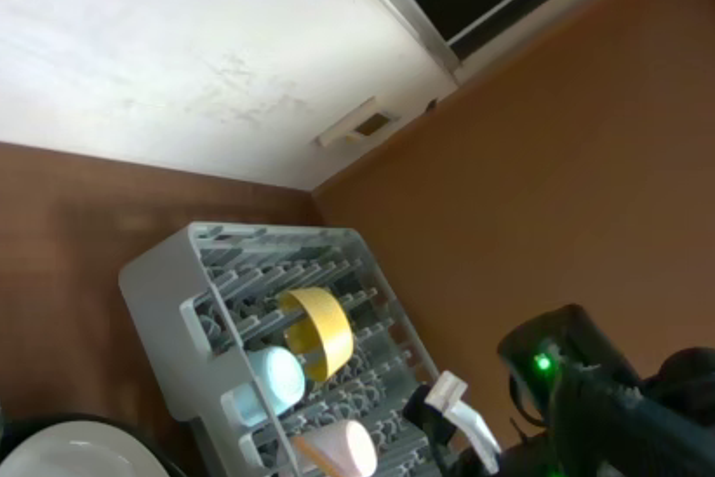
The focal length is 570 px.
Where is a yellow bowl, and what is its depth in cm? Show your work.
Location: (320, 335)
Endpoints: (296, 289), (336, 370)
Apparent span = √((336 − 296)² + (370 − 289)²) = 90 px
Physical span ≈ 10.5 cm
Depth = focal length × physical span / apparent span = 570 × 10.5 / 90 = 66.5 cm
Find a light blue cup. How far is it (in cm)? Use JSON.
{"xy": [273, 364], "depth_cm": 54.4}
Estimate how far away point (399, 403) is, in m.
0.846
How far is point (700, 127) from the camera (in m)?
0.868
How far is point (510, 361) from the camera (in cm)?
40.4
